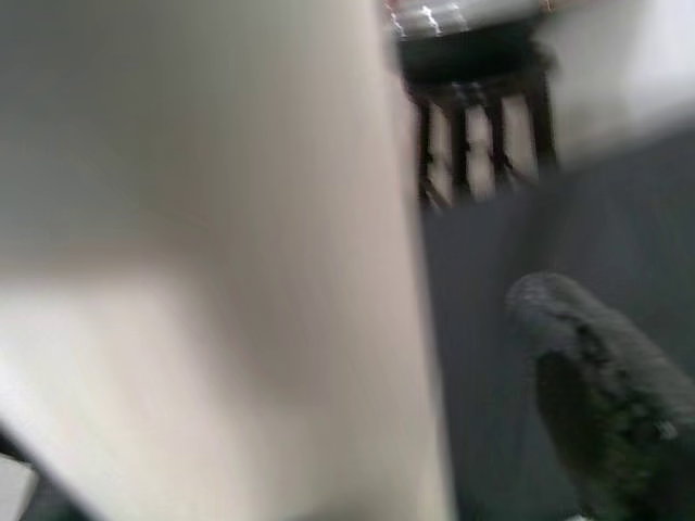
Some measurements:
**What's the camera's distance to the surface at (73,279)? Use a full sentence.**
Relative to the camera, the surface at (73,279) sits at a depth of 3.7 cm.

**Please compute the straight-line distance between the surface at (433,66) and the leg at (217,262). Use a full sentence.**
As the crow flies, the surface at (433,66) to the leg at (217,262) is 80.9 cm.

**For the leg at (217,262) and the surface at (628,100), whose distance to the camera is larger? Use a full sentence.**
From the camera's viewpoint, the farther of the leg at (217,262) and the surface at (628,100) is the surface at (628,100).

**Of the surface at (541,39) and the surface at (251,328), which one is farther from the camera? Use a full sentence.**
Between the surface at (541,39) and the surface at (251,328), the one that lies farther from the camera is the surface at (541,39).

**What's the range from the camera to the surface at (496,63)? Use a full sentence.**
The camera sees the surface at (496,63) at a depth of 75.1 cm.

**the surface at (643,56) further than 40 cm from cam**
yes

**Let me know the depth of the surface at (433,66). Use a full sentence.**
Looking through the camera, the surface at (433,66) is about 76.1 cm away.

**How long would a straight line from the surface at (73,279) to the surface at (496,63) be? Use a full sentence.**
The distance separating the surface at (73,279) and the surface at (496,63) is roughly 83.3 cm.

